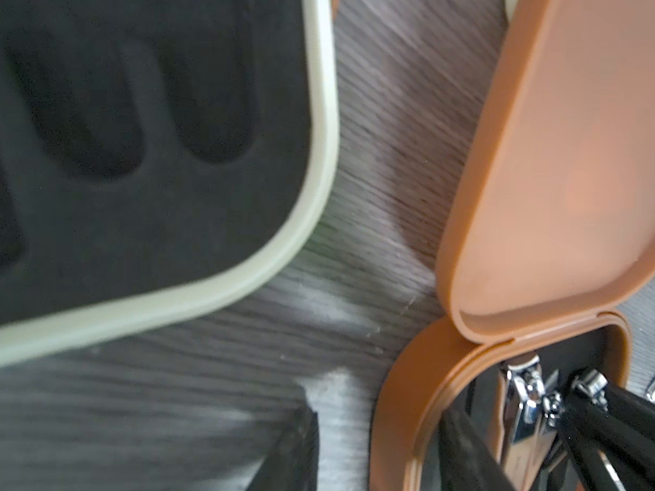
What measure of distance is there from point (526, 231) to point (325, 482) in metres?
0.09

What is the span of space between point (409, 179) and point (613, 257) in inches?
2.66

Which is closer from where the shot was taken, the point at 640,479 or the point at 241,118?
the point at 241,118

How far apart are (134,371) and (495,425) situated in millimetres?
101

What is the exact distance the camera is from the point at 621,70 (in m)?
0.07

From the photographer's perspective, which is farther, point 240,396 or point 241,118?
point 240,396

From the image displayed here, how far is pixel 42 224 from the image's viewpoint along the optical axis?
55mm

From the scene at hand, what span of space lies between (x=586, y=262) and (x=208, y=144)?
101 mm

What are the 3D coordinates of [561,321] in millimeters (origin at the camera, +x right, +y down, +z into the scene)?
(66, 20, 95)

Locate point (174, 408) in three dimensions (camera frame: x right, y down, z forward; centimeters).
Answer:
(-3.3, 3.3, 8.4)

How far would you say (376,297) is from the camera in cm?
9.7

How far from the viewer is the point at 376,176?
0.287ft

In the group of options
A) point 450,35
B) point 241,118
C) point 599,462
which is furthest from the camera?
point 599,462

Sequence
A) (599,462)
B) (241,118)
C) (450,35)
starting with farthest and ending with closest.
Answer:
(599,462) → (450,35) → (241,118)

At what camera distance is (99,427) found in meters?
0.08

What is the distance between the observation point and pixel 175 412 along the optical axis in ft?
0.28

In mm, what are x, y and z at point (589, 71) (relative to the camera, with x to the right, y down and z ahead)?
(53, -33, 64)

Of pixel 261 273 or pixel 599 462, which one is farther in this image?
pixel 599 462

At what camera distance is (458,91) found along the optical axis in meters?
0.09

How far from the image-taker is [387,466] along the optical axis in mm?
101

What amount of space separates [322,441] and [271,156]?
0.08 meters

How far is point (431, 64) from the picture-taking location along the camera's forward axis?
0.09m
